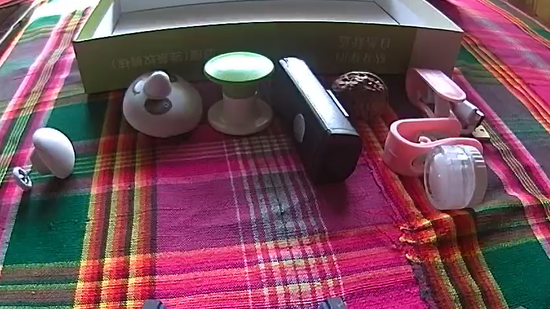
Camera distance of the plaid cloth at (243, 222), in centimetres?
Roughly 15.4 centimetres
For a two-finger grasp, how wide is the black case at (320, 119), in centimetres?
Roughly 2.4 centimetres
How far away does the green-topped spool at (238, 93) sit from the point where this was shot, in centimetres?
Roughly 17.9 centimetres
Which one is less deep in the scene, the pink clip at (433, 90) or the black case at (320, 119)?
The black case
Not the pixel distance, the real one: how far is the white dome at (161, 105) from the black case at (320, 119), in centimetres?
Roughly 7.6 centimetres
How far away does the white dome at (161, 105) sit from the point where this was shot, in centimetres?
Roughly 18.2 centimetres
